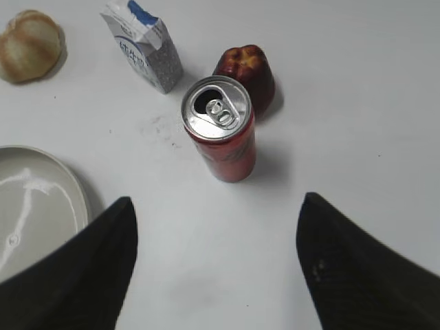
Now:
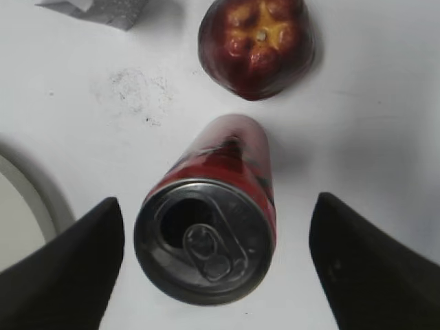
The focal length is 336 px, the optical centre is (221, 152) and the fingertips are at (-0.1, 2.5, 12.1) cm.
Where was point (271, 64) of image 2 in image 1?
[249, 74]
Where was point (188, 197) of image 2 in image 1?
[208, 88]
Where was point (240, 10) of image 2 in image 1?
[232, 51]
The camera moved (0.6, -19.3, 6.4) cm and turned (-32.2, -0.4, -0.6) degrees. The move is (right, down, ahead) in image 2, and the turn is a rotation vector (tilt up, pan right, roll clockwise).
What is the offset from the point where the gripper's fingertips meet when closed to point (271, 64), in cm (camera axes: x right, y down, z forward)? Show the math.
Same point in image 1: (249, 74)
Lens distortion: small
With the camera's turn undone = (249, 74) rotated by (32.2, 0.4, 0.6) degrees = (265, -187)
Disparity in y = -187 - 64 = -251 px
Pixels from centre = -187 - 152 = -339 px
Depth = (focal length * move down - pixels from centre * move ahead) / disparity = (336 * (-19.3) - (-339) * 6.4) / (-251) = (-6484.8 - (-2169.6)) / (-251) = -4315.2 / (-251) = 17.2 cm
Right of the camera = (x - centre x) * depth / focal length = (271 - 221) * 17.2 / 336 = 2.6 cm
Down from the camera = (y - centre y) * depth / focal length = (64 - 152) * 17.2 / 336 = -4.5 cm
Offset = (right, down, depth) - fingertips = (2.6, -4.5, 17.2) - (-0.1, 2.5, 12.1) = (2.7, -7.0, 5.1) cm
Is that point where the fingertips would close? no
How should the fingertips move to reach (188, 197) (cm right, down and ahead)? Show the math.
Same point in image 1: (208, 88)
Lens distortion: small
With the camera's turn undone = (208, 88) rotated by (32.2, 0.4, 0.6) degrees = (209, -161)
Disparity in y = -161 - 197 = -358 px
Pixels from centre = -161 - 152 = -313 px
Depth = (focal length * move down - pixels from centre * move ahead) / disparity = (336 * (-19.3) - (-313) * 6.4) / (-358) = (-6484.8 - (-2003.2)) / (-358) = -4481.6 / (-358) = 12.5 cm
Right of the camera = (x - centre x) * depth / focal length = (188 - 221) * 12.5 / 336 = -1.2 cm
Down from the camera = (y - centre y) * depth / focal length = (197 - 152) * 12.5 / 336 = 1.7 cm
Offset = (right, down, depth) - fingertips = (-1.2, 1.7, 12.5) - (-0.1, 2.5, 12.1) = (-1.1, -0.8, 0.4) cm
Is that point where the fingertips would close? maybe
